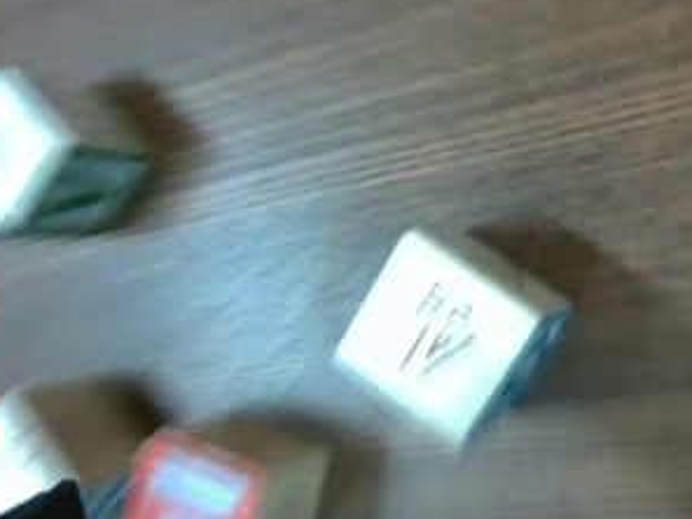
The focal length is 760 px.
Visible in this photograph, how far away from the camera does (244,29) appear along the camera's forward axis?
0.631 ft

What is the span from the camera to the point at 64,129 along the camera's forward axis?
0.602 feet

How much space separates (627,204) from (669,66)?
0.03 metres

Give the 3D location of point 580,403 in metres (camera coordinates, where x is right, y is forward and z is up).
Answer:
(0.049, 0.154, -0.030)

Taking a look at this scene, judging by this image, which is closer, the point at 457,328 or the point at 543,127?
the point at 457,328

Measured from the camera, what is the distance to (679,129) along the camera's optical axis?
0.14 m

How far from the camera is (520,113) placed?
15.9cm

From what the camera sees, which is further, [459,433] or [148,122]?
[148,122]

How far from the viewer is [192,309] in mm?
201

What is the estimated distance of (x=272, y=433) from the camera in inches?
7.21

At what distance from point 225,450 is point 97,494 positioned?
0.04 metres

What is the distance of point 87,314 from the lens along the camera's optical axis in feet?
0.71

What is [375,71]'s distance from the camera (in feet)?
0.58

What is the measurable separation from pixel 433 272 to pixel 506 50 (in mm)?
56

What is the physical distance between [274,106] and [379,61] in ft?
0.10

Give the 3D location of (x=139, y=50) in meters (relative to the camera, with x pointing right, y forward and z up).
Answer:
(-0.054, 0.208, 0.055)

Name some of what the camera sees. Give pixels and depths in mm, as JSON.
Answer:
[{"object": "blue-marked cube", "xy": [452, 330], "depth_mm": 135}, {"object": "red-marked cube", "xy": [211, 513], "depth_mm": 161}]
